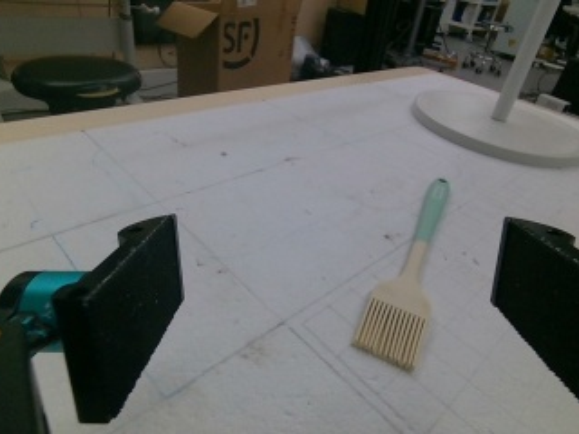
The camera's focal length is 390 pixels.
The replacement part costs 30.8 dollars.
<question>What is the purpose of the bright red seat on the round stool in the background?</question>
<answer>The stool's seat is black, not red.</answer>
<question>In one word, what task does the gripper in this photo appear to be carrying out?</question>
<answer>Grasping</answer>
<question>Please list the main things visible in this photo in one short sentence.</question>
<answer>A brush, two black gripper jaws, a white table, a round-based stand, a cardboard box and a stool are visible.</answer>
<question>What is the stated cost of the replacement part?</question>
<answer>The replacement part costs 30.8 dollars.</answer>
<question>Guess how far the brush located at (408, 281) is from the lens. Report lengths in cm. Reply in plain English.</question>
<answer>Around 22.4 centimetres.</answer>
